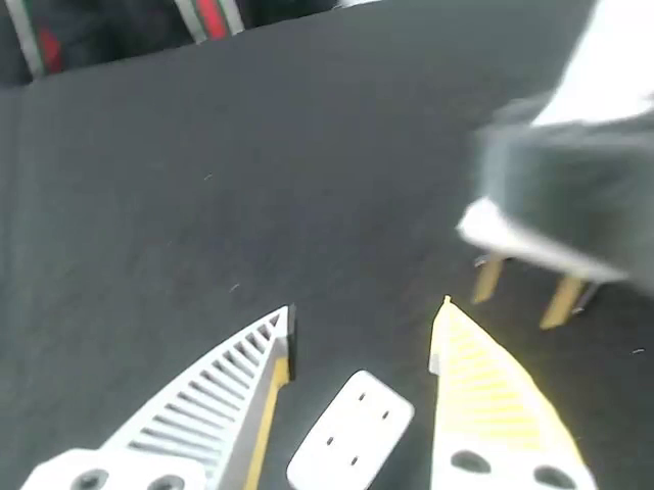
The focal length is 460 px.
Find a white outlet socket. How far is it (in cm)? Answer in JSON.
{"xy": [349, 438], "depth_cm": 22.9}
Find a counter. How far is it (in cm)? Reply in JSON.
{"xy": [154, 204], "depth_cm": 37.7}
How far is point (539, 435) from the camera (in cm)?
8.1
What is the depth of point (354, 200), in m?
0.341
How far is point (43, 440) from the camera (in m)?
0.255
